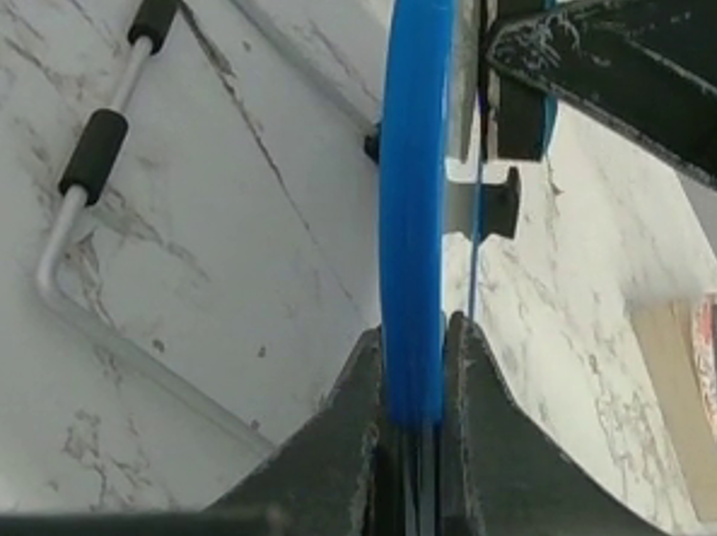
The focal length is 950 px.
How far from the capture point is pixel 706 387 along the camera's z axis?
1.824ft

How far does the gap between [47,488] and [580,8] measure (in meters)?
0.191

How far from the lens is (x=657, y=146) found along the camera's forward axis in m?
0.274

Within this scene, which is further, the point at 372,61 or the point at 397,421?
the point at 372,61

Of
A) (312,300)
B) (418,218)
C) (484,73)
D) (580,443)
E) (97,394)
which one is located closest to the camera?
(418,218)

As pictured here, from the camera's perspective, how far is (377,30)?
1.365 feet

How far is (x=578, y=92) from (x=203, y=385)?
13.8cm

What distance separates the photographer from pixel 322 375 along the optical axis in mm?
302

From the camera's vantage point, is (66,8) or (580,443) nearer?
(66,8)

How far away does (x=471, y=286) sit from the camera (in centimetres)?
39.8

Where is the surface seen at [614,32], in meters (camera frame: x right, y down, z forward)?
(0.076, -0.070, 0.272)

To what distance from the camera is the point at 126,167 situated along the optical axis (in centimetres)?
26.2

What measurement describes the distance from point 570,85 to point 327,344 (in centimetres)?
11.2

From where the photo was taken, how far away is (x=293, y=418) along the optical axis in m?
0.284

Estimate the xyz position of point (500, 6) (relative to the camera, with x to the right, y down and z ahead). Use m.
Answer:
(0.042, -0.078, 0.276)

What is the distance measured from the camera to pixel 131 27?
281 mm

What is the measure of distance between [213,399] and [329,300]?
2.75 inches

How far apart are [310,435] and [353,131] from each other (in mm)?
276

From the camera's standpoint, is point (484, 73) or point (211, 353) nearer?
point (211, 353)

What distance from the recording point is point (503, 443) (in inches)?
3.88

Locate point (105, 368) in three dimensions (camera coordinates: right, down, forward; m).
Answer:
(-0.061, 0.024, 0.234)

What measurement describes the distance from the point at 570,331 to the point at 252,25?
0.238 m

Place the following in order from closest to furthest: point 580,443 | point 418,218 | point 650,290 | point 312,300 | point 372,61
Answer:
point 418,218, point 312,300, point 372,61, point 580,443, point 650,290
